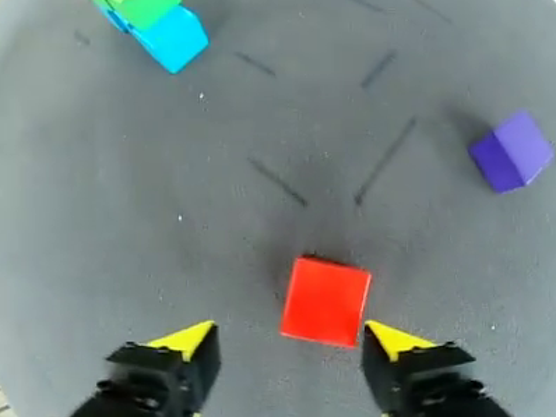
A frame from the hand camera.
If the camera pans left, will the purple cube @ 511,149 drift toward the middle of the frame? No.
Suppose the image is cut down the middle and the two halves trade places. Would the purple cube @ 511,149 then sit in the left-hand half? Yes.
